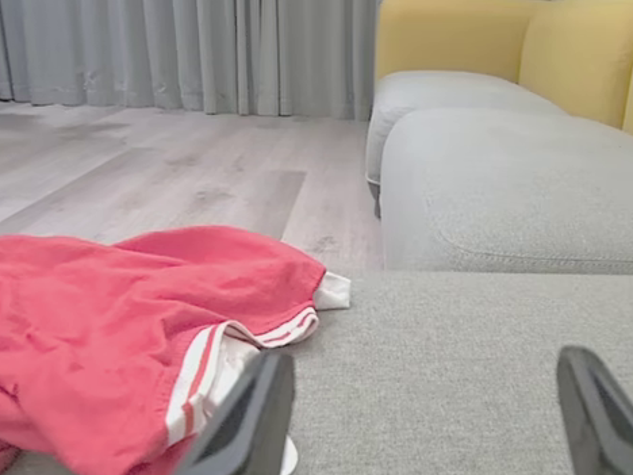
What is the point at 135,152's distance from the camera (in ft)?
9.054

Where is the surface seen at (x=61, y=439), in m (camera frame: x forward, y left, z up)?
(0.239, 0.088, -0.071)

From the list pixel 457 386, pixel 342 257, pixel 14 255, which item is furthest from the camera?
pixel 342 257

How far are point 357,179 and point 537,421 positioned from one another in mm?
2167

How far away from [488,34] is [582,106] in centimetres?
96.5

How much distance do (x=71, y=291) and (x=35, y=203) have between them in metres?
1.805

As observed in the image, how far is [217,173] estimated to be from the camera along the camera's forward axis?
2.449 metres

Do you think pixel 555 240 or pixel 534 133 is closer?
pixel 555 240

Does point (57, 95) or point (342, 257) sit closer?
point (342, 257)

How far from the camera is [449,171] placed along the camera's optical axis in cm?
96.3

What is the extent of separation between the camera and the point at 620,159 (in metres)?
1.002

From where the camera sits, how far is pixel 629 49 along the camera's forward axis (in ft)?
5.476

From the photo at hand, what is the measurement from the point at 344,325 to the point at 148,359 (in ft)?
0.467

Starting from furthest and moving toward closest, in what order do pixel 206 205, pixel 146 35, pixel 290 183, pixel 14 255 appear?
1. pixel 146 35
2. pixel 290 183
3. pixel 206 205
4. pixel 14 255

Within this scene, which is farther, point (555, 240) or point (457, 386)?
point (555, 240)

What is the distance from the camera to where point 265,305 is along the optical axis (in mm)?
374

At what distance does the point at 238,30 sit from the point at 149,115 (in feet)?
2.162

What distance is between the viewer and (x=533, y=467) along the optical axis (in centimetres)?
26.0

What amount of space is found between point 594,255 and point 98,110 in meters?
3.381

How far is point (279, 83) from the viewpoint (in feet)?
12.472

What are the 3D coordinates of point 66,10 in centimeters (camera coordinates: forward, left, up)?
(378.4, 126.6, 116.2)

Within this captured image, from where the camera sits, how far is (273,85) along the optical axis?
380.4 centimetres

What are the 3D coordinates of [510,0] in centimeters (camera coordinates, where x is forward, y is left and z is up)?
(281.5, -82.0, 99.7)
